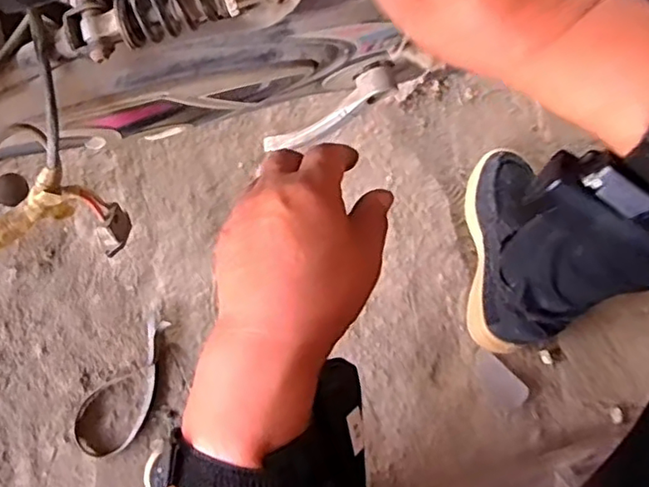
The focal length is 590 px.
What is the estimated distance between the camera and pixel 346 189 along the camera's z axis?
842 mm

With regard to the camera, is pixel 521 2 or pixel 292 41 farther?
pixel 292 41

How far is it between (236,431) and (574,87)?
23.0 cm

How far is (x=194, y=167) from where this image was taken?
2.695 feet

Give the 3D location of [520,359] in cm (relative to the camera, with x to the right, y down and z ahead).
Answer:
(24.6, 15.0, 83.2)

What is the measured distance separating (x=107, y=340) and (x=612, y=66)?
64.2 centimetres

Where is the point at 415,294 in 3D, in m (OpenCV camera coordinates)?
(0.114, 0.067, 0.819)

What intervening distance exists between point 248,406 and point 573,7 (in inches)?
9.56

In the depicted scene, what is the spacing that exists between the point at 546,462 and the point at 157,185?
2.000 ft

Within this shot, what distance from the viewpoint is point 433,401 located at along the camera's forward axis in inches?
31.66

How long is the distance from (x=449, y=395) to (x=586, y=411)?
17.3 cm

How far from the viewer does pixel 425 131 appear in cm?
88.4

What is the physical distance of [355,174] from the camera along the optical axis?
0.834 metres

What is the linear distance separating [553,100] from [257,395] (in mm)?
206

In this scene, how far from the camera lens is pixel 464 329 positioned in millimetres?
819

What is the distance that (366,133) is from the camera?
34.03 inches

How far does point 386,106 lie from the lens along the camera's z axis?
2.894 feet

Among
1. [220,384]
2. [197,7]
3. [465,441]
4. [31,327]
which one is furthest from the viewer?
[465,441]

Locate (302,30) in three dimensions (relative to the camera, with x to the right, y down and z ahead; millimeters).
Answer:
(-18, -162, 453)

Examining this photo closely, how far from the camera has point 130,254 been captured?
2.516 ft

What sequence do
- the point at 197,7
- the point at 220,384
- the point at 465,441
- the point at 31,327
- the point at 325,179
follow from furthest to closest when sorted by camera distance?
the point at 465,441
the point at 31,327
the point at 197,7
the point at 325,179
the point at 220,384

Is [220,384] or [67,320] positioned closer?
[220,384]

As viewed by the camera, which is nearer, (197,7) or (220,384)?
(220,384)
